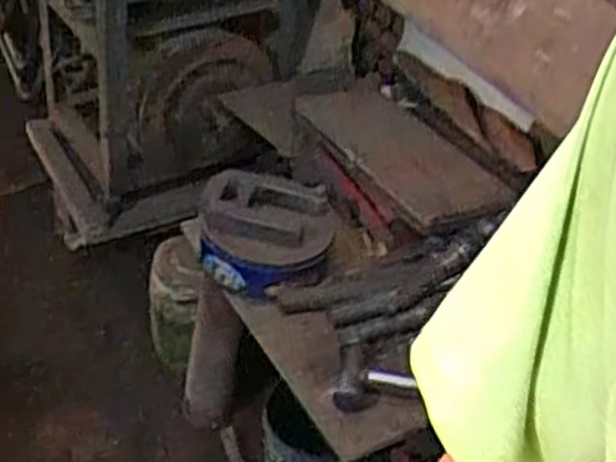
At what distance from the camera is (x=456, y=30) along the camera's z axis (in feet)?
3.903

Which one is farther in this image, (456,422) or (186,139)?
(186,139)

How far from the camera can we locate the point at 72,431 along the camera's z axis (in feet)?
4.861

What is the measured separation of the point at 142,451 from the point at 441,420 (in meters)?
1.205

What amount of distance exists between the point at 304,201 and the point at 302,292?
13.2cm

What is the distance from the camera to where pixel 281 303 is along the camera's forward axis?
115.2cm

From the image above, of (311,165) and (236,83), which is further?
(236,83)

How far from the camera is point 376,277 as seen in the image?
1.209 metres

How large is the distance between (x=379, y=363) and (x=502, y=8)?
50.1 cm

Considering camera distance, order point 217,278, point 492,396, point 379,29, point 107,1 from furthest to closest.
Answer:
1. point 379,29
2. point 107,1
3. point 217,278
4. point 492,396

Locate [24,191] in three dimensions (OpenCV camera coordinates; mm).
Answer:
(-654, -90, 1932)

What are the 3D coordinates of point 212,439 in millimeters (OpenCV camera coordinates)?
(-169, 371, 1509)

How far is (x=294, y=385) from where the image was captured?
1088 millimetres

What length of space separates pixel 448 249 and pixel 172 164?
0.753 metres

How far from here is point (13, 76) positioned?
2351 mm

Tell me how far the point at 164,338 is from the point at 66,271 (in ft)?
1.126

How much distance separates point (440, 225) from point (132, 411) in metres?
0.669

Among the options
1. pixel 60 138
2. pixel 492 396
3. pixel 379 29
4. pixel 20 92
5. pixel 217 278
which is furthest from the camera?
pixel 20 92

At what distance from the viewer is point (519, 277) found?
350 millimetres

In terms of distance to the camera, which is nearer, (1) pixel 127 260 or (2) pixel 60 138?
(2) pixel 60 138

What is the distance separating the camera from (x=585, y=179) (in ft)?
1.019

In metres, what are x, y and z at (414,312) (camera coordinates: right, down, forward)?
(0.140, 0.108, 1.135)

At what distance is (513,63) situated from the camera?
3.790 ft
